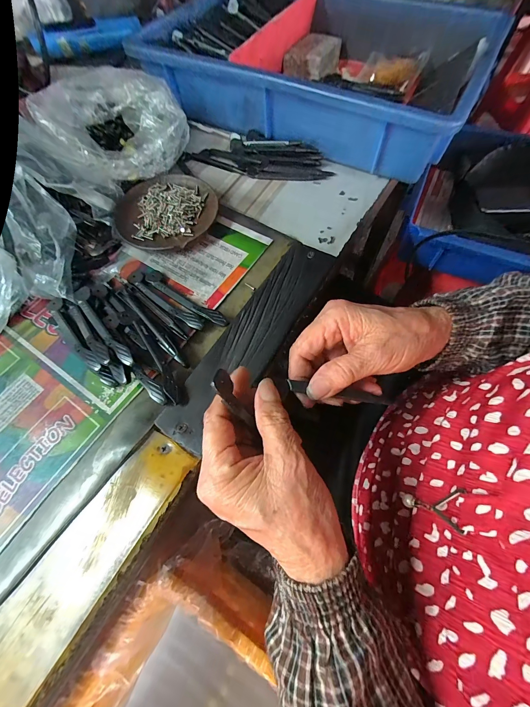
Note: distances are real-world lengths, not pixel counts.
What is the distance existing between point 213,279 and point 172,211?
0.343 ft

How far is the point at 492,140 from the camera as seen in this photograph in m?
0.49

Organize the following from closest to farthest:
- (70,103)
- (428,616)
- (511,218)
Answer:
(428,616) < (70,103) < (511,218)

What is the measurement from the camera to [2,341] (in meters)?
0.28

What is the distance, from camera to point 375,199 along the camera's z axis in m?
0.34

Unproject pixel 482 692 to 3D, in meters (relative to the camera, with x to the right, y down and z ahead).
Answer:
(0.110, 0.171, 0.144)

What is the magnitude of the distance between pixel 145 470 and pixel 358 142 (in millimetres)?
412

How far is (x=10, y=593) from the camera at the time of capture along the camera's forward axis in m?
0.19

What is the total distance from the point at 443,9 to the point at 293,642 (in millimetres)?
750

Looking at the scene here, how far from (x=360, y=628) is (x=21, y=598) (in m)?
0.21

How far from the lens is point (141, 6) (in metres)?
0.52

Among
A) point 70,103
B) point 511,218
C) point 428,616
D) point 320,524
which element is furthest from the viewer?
point 511,218

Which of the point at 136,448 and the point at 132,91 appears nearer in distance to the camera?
the point at 136,448

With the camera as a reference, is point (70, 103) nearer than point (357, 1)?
Yes

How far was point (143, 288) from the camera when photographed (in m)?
0.29

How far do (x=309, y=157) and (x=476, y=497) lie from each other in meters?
0.40

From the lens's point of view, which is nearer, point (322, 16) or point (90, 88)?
point (90, 88)

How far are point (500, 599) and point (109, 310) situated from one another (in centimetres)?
34.9

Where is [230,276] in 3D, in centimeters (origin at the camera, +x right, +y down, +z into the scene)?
(-3.6, -8.0, 29.7)

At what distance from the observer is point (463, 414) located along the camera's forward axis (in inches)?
8.99

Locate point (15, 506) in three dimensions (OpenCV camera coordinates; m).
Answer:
(-0.184, 0.113, 0.210)

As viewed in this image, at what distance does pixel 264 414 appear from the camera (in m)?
0.18

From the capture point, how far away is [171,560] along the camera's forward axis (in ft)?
1.03
